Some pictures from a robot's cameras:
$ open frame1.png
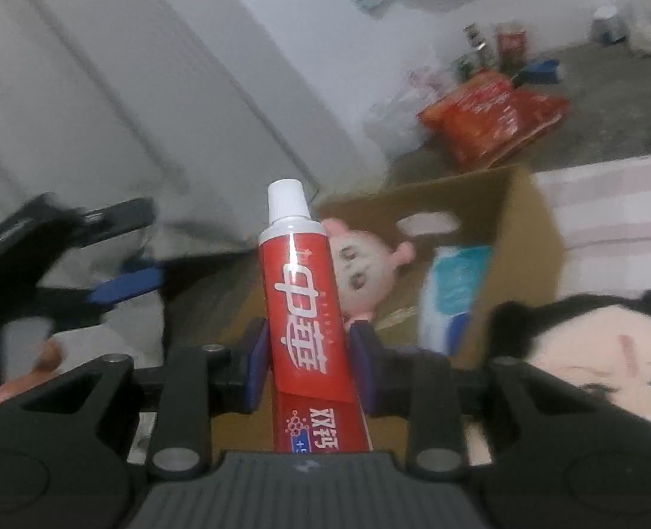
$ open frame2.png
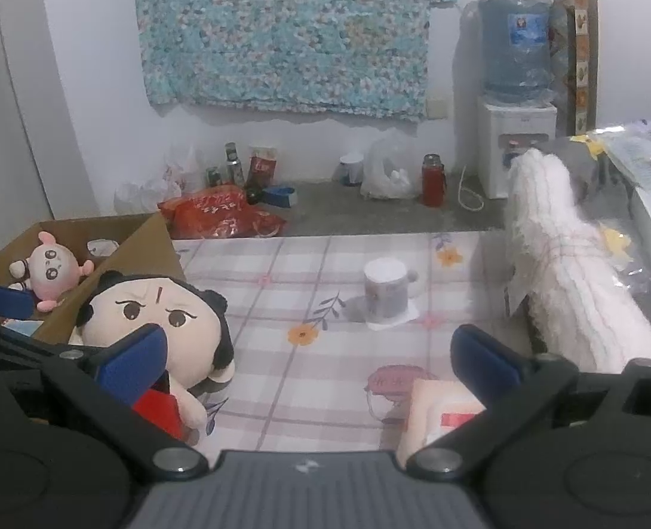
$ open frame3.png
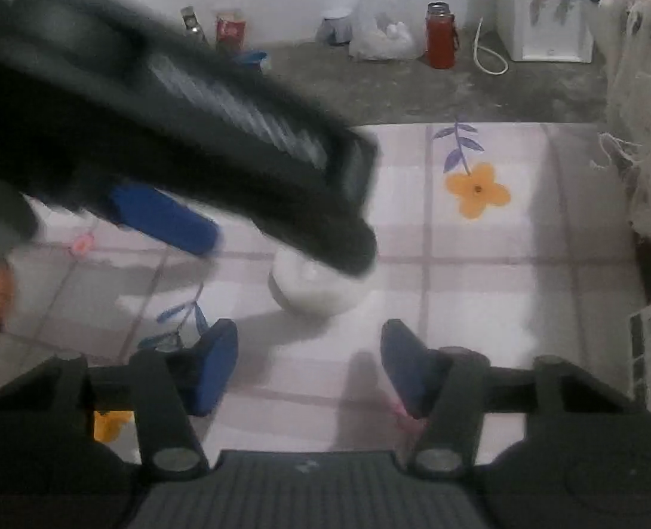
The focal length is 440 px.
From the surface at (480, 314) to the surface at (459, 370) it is 112 mm.
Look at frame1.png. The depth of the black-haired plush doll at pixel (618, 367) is 222 mm.
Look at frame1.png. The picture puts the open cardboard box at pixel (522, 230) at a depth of 345 mm.
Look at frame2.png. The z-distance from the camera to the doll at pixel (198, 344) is 429 mm.
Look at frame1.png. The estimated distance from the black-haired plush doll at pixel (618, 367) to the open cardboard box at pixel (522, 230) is 153 mm.
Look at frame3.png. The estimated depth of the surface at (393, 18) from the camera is 1303 mm.
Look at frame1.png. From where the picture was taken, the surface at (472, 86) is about 1472 mm away.
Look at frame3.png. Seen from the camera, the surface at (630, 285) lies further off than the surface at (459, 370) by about 93 mm.
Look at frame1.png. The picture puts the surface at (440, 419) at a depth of 72 mm.
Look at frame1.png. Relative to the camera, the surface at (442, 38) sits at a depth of 1503 mm.
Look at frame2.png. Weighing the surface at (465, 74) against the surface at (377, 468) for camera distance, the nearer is the surface at (377, 468).
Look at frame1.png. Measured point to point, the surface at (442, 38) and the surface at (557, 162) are 742 mm apart.
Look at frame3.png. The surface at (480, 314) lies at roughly 193 mm from the camera.
